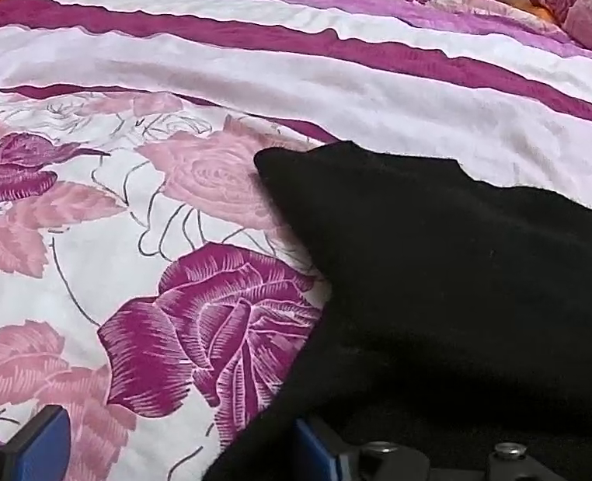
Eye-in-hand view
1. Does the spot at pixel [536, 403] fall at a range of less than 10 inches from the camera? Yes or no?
yes
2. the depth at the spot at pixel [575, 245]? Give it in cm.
around 26.9 centimeters
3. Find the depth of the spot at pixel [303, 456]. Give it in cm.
around 12.3 centimeters
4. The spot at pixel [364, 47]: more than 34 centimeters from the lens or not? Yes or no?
yes
